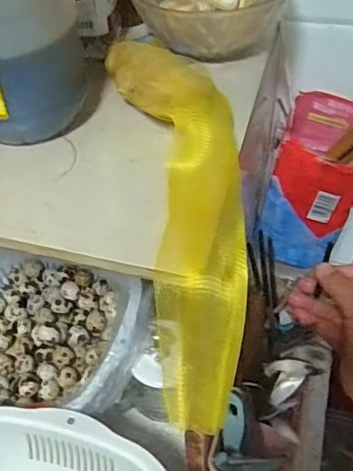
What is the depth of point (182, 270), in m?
0.28
